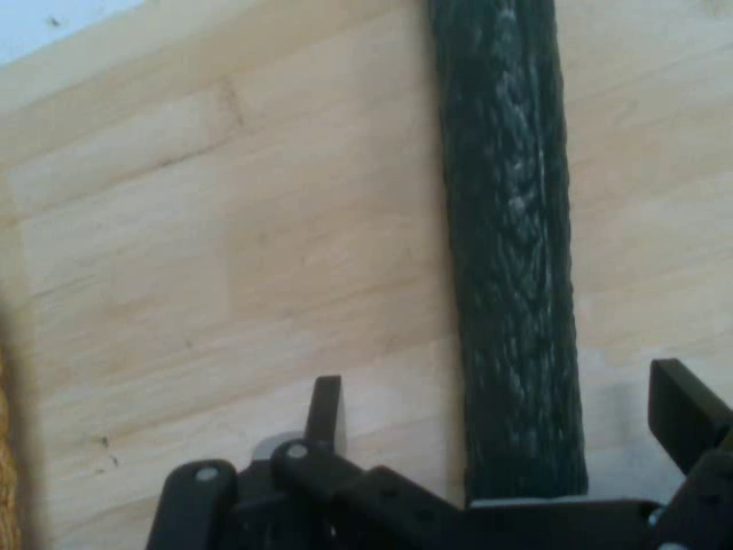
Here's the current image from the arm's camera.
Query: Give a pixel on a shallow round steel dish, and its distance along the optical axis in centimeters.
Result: I can't spot any shallow round steel dish.
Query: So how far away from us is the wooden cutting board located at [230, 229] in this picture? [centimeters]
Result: 25.4 cm or so.
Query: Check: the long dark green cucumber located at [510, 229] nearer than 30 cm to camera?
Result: Yep.
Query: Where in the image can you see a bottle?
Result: The camera can't see the bottle from here.
